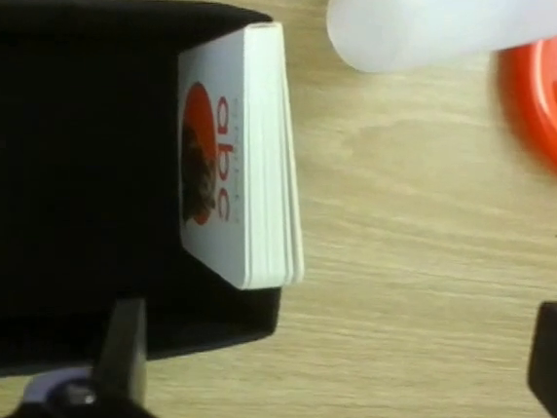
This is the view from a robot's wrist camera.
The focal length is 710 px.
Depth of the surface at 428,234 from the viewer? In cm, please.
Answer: roughly 41.4 centimetres
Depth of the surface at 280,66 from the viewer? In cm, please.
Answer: roughly 24.7 centimetres
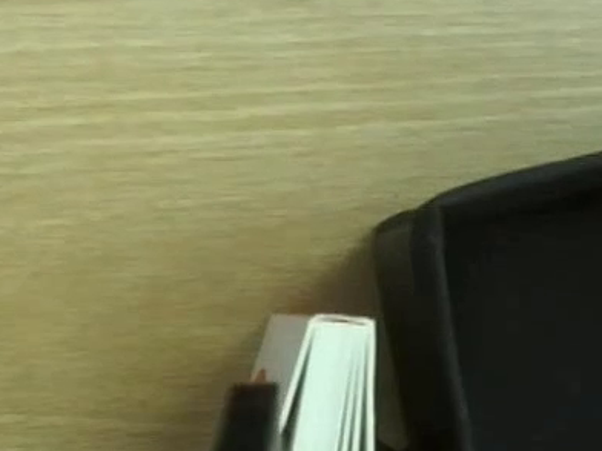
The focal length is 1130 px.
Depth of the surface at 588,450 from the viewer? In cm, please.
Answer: roughly 33.0 centimetres
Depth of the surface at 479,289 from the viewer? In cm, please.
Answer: roughly 33.0 centimetres
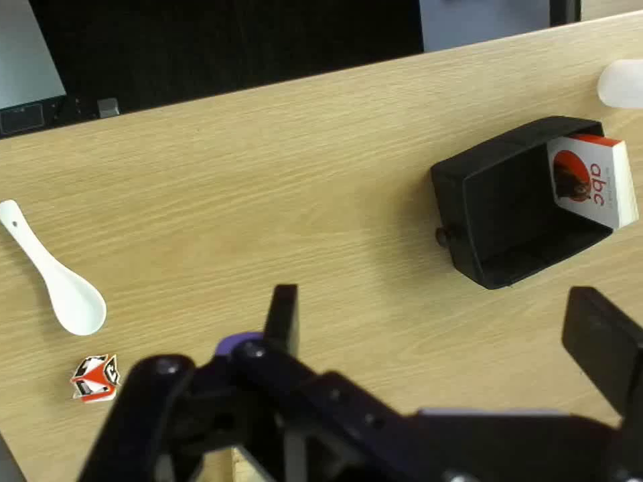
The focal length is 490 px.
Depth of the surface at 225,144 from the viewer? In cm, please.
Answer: roughly 48.4 centimetres
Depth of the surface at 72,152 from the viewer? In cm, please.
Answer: roughly 45.9 centimetres
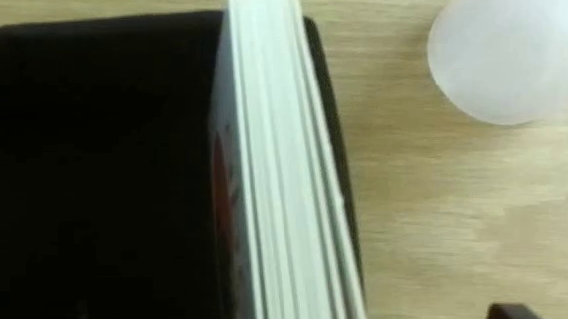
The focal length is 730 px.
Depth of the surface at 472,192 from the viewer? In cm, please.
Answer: roughly 27.2 centimetres
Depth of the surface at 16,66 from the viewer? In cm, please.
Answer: roughly 20.0 centimetres
